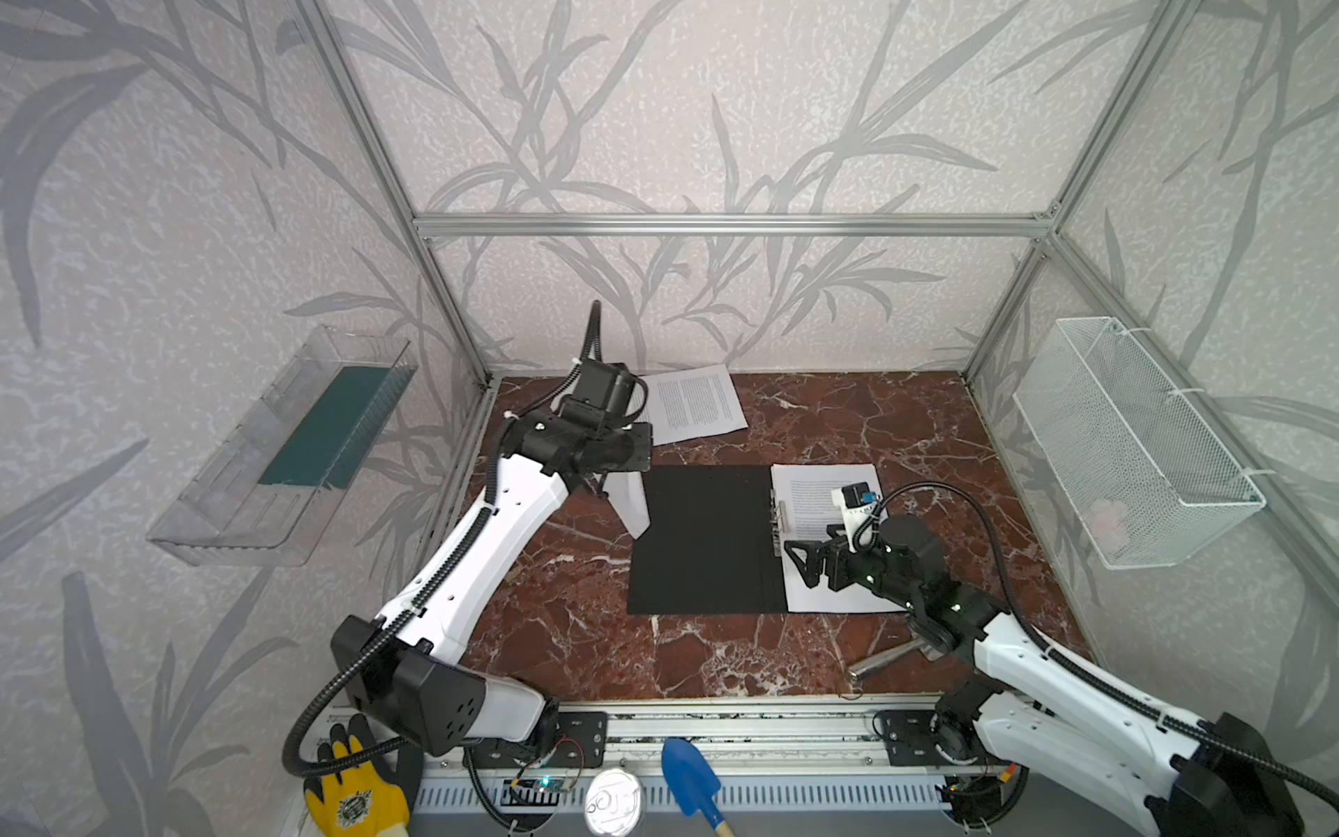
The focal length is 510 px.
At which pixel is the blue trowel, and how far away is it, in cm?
(694, 783), 71.8 cm
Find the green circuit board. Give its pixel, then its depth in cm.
(529, 793), 73.9 cm
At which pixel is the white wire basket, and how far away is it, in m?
(1162, 502), 0.620 m
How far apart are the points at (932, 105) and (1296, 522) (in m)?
0.738
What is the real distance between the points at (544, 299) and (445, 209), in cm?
24.5
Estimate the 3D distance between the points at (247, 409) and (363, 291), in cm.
29.7
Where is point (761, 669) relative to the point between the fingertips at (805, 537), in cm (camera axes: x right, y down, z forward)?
-7.0, 21.4, 1.0
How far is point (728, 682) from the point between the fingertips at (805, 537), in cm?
25.9
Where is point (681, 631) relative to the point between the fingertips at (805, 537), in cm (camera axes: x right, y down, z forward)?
-20.0, 16.7, 4.3
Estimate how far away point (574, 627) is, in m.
0.867
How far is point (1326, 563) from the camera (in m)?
0.542
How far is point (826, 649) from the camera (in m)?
0.842
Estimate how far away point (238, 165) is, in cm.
62.8
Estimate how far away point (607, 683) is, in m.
0.812
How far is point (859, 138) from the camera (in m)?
0.872
